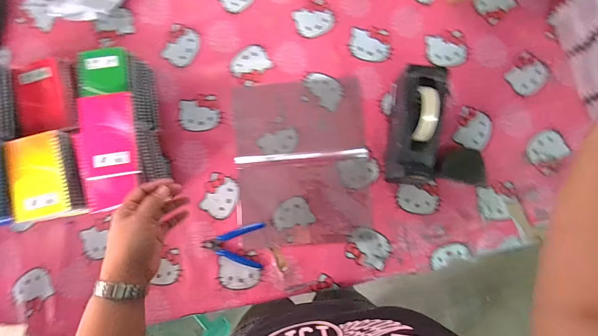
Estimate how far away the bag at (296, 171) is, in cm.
61.8
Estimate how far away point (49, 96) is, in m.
0.544
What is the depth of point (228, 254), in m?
0.597
